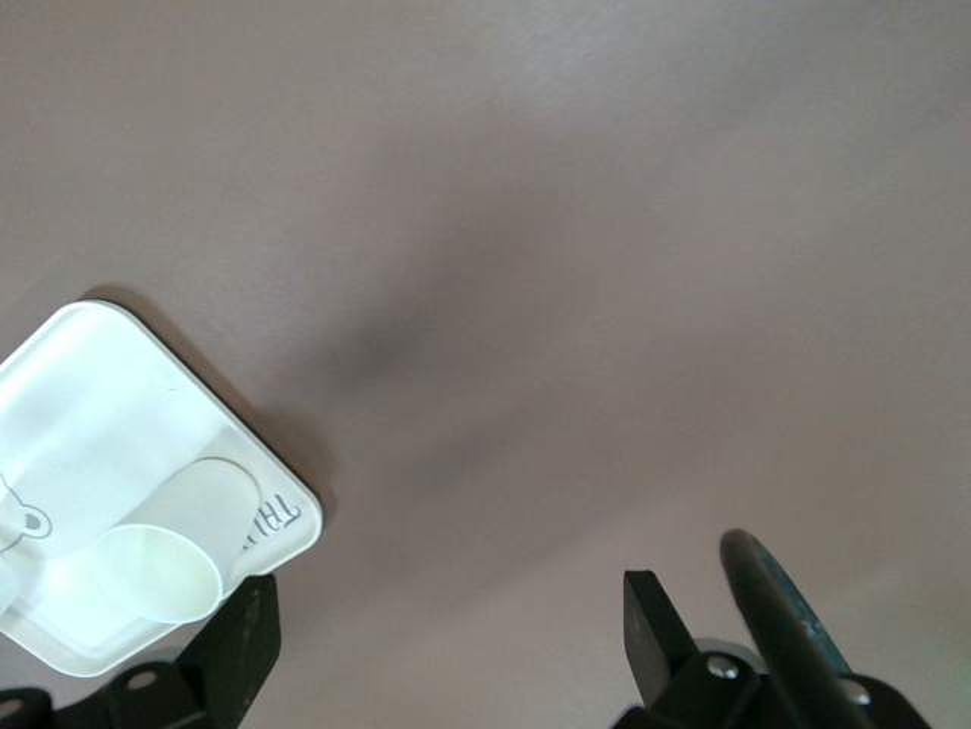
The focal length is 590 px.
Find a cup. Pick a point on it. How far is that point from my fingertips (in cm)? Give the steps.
Where the fingertips would meet: at (450, 580), depth ≈ 16.4 cm
Cup: at (163, 562), depth ≈ 34.9 cm
Forward = object depth - fingertip depth = 34.9 - 16.4 = 18.5 cm
Right of the fingertips ≈ -18.4 cm
Down from the fingertips ≈ 5.7 cm
Straight-line distance = √(forward² + right² + down²) = √(18.5² + (-18.4)² + 5.7²) = 26.7 cm
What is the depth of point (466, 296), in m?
0.343
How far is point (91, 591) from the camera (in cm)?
46.4
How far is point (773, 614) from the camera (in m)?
0.100
